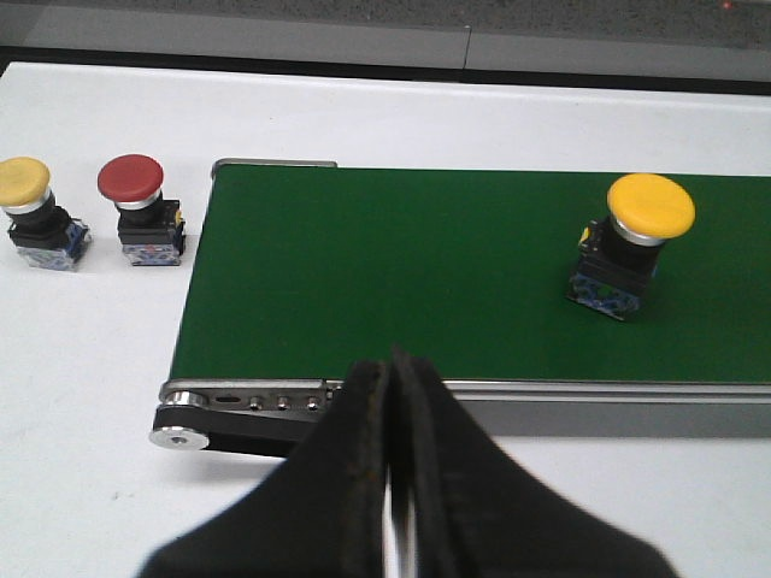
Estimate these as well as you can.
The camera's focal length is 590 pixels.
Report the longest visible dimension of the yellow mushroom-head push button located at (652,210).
7.6 cm
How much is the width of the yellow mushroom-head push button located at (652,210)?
3.7 cm
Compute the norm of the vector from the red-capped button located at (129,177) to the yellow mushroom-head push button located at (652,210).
29.3 cm
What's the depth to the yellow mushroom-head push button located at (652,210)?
27.7 cm
